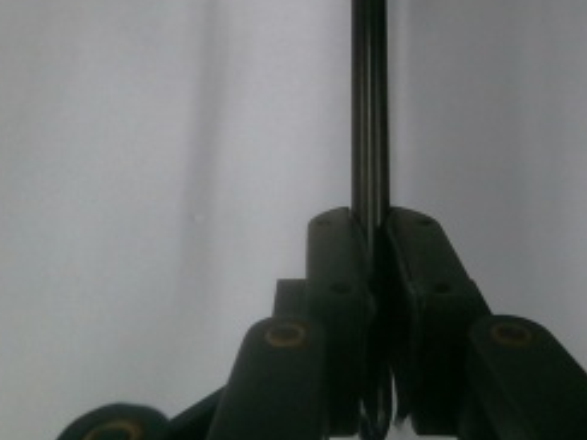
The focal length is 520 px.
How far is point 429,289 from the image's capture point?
0.08m

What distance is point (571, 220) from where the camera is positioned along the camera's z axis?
0.563 feet

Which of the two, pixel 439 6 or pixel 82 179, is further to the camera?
pixel 439 6

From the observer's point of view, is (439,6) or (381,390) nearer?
(381,390)

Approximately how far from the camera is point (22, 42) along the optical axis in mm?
171

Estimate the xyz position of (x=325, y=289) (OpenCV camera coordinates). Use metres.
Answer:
(0.005, 0.011, 0.082)

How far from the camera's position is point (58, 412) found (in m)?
0.15

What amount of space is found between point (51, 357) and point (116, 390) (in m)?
0.02

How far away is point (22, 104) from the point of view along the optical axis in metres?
0.17

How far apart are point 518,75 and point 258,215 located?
0.347 ft

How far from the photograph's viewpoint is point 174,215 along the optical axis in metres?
0.16

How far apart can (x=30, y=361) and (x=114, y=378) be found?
0.078 ft

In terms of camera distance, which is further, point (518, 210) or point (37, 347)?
point (518, 210)

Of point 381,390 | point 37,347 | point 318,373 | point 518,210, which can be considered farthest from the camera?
point 518,210

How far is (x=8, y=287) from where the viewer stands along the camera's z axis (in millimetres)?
154

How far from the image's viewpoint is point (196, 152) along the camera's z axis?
16.7 centimetres

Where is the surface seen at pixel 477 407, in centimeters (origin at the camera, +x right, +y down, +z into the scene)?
(2.6, 2.6, 7.1)

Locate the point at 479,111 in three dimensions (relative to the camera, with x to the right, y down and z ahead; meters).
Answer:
(0.065, -0.038, 0.178)

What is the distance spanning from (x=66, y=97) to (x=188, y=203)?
0.170 ft

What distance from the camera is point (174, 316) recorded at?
0.16m

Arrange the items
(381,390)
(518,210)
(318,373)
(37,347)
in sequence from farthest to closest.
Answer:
(518,210), (37,347), (381,390), (318,373)

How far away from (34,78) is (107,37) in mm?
26
